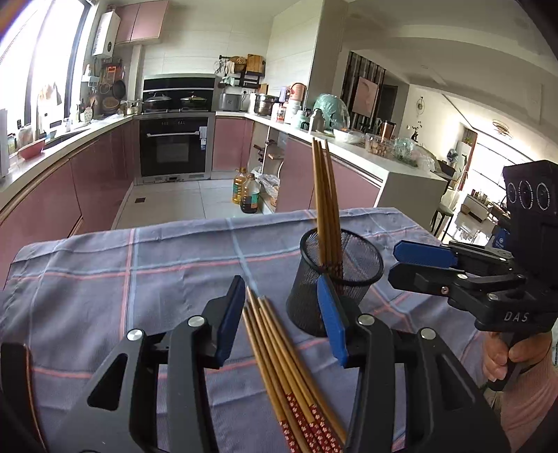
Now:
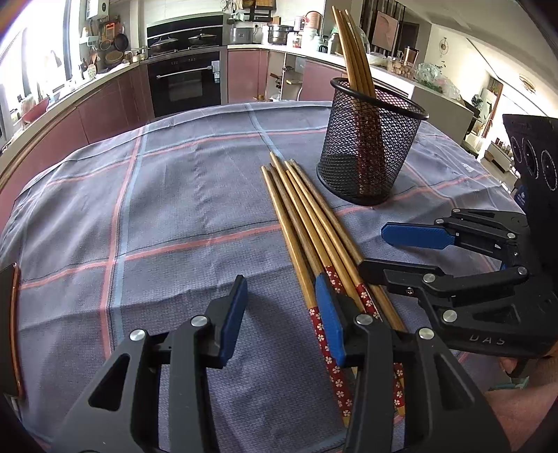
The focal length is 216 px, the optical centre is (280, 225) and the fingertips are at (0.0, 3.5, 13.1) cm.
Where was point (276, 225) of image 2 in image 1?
[252, 360]
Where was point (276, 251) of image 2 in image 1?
[253, 380]
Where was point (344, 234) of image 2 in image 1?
[302, 368]
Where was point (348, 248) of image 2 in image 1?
[304, 379]
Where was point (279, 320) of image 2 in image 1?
[255, 425]
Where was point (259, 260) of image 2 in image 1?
[240, 387]
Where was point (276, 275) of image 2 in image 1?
[253, 399]
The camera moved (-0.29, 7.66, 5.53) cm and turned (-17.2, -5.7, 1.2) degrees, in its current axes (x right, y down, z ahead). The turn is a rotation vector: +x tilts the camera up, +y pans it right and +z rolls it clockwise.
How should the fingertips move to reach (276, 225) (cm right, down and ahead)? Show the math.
Same point in image 1: (252, 360)
Lens distortion: too large to triangulate
Estimated depth ≈ 16.5 cm
Right of the camera = (x − centre x) × depth / focal length = (276 − 280) × 16.5 / 216 = -0.3 cm
Down from the camera = (y − centre y) × depth / focal length = (225 − 225) × 16.5 / 216 = 0.0 cm
From the fingertips = (right, down, depth) − fingertips = (-0.3, 0.0, 16.5) − (0.0, 3.5, 13.1) = (-0.3, -3.5, 3.4) cm
Between the fingers? no
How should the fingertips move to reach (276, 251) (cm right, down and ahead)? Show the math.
Same point in image 1: (253, 380)
Lens distortion: too large to triangulate
Estimated depth ≈ 15.0 cm
Right of the camera = (x − centre x) × depth / focal length = (276 − 280) × 15.0 / 216 = -0.3 cm
Down from the camera = (y − centre y) × depth / focal length = (251 − 225) × 15.0 / 216 = 1.8 cm
From the fingertips = (right, down, depth) − fingertips = (-0.3, 1.8, 15.0) − (0.0, 3.5, 13.1) = (-0.3, -1.7, 1.9) cm
Between the fingers? no
